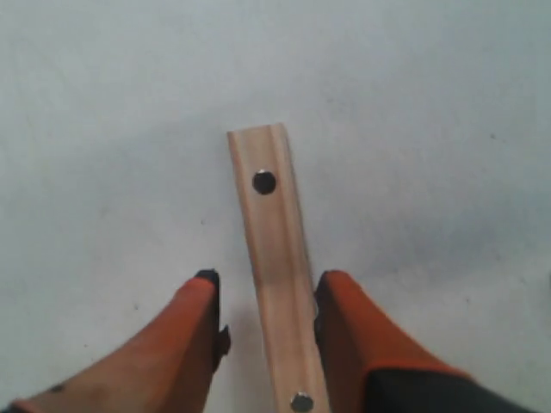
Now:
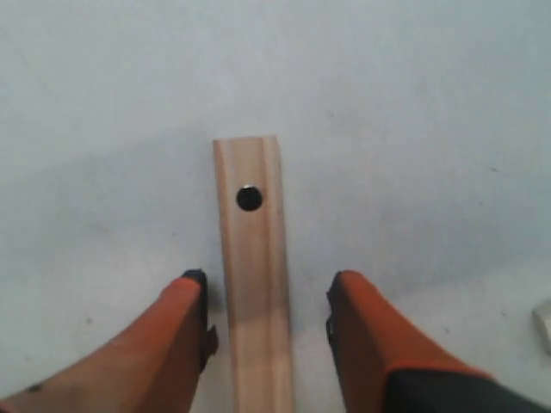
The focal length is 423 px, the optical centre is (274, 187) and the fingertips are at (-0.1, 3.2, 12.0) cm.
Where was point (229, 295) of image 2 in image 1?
[255, 274]
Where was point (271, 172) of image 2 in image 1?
[281, 158]
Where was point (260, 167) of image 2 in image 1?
[271, 153]
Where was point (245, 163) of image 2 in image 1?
[257, 151]
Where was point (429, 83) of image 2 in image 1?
[419, 63]
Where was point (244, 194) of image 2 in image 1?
[259, 178]
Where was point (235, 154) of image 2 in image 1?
[247, 143]
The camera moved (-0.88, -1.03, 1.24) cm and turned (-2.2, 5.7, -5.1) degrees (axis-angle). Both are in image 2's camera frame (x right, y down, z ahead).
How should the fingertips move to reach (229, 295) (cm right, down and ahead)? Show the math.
Same point in image 1: (255, 274)
Lens distortion: small
Without the rotation = (255, 274) rotated by (2.2, -5.7, 5.1) degrees = (206, 254)
Parallax in y = 254 - 295 = -41 px
Pixels from centre = 254 - 187 = 67 px
Depth = (focal length * move down - pixels from centre * move ahead) / parallax = (423 * (-1.03) - 67 * 1.24) / (-41) = (-435.69 - 83.08) / (-41) = -518.77 / (-41) = 12.7 cm
Right of the camera = (x - centre x) * depth / focal length = (229 - 274) * 12.7 / 423 = -1.4 cm
Down from the camera = (y - centre y) * depth / focal length = (295 - 187) * 12.7 / 423 = 3.2 cm
Offset = (right, down, depth) - fingertips = (-1.4, 3.2, 12.7) - (-0.1, 3.2, 12.0) = (-1.3, 0.0, 0.7) cm
Is that point where the fingertips would close? maybe
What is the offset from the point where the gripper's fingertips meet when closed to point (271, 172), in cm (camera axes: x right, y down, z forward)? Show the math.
Same point in image 1: (281, 158)
Lens distortion: small
Without the rotation = (281, 158) rotated by (2.2, -5.7, 5.1) degrees = (242, 140)
Parallax in y = 140 - 172 = -32 px
Pixels from centre = 140 - 187 = -47 px
Depth = (focal length * move down - pixels from centre * move ahead) / parallax = (423 * (-1.03) - (-47) * 1.24) / (-32) = (-435.69 - (-58.28)) / (-32) = -377.41 / (-32) = 11.8 cm
Right of the camera = (x - centre x) * depth / focal length = (271 - 274) * 11.8 / 423 = -0.1 cm
Down from the camera = (y - centre y) * depth / focal length = (172 - 187) * 11.8 / 423 = -0.4 cm
Offset = (right, down, depth) - fingertips = (-0.1, -0.4, 11.8) - (-0.1, 3.2, 12.0) = (0.0, -3.6, -0.2) cm
Is that point where the fingertips would close? no
